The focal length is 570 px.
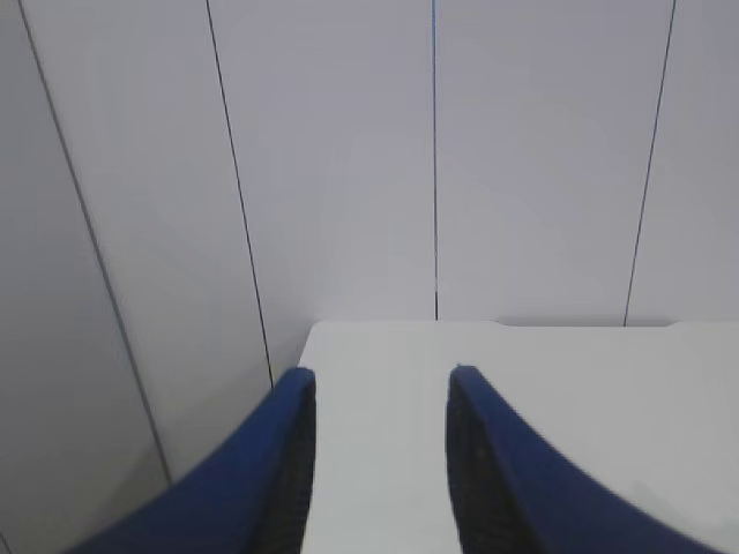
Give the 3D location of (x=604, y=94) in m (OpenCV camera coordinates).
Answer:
(0.423, -0.299, 1.037)

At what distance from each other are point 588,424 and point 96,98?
109.0 centimetres

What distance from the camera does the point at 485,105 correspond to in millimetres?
1062

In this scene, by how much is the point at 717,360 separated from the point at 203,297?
1.080 m

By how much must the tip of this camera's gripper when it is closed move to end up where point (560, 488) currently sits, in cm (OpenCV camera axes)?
(2.3, -0.2, -4.6)

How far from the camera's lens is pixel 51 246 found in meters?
1.136

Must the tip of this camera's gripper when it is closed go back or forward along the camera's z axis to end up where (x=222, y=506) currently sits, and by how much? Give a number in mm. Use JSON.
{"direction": "back", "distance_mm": 50}

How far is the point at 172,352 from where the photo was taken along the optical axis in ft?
4.588

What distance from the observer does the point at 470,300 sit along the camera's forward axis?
125.8cm

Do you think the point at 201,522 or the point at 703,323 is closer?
the point at 201,522

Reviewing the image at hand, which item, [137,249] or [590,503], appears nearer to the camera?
[590,503]

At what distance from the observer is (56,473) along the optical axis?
1.199 m

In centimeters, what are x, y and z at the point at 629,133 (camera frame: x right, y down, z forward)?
(48.2, -23.4, 106.5)

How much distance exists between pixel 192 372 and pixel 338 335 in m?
0.419

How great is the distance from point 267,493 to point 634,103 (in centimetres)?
112.8

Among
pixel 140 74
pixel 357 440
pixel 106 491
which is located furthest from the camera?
pixel 106 491

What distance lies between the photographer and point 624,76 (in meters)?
1.021

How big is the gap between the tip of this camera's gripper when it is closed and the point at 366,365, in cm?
105.4

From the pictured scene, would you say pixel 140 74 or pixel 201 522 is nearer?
pixel 201 522

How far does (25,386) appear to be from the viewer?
1.102 meters

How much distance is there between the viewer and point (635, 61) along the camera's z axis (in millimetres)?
1009

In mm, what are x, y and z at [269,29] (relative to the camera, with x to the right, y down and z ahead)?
(-182, -414, 1029)

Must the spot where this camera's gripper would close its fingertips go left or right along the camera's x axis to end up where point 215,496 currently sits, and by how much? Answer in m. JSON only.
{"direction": "left", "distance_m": 0.022}

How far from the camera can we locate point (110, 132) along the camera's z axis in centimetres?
114.8

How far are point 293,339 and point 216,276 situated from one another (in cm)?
23.5

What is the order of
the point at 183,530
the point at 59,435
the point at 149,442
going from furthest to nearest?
1. the point at 149,442
2. the point at 59,435
3. the point at 183,530

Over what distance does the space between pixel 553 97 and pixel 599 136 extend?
118mm
